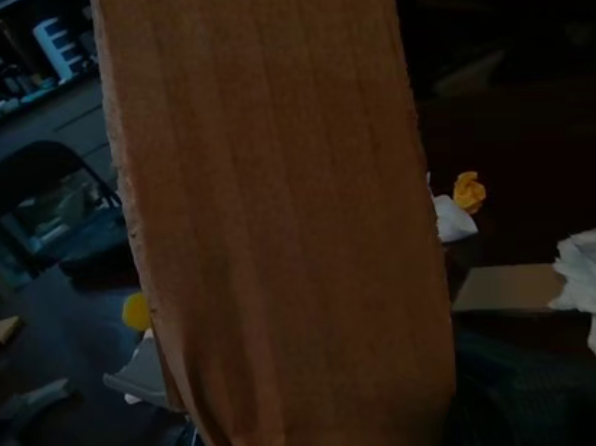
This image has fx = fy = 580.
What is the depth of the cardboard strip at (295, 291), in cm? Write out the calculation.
Actual size ≈ 3.9 cm
Endpoints: (154, 318), (442, 264)
Apparent size = √((442 − 154)² + (318 − 264)²) = 293 px
Distance = focal length × actual size ÷ apparent size = 580 × 3.9 ÷ 293 = 7.7 cm
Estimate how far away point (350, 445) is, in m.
0.08
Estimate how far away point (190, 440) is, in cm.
7.6
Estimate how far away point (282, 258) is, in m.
0.07
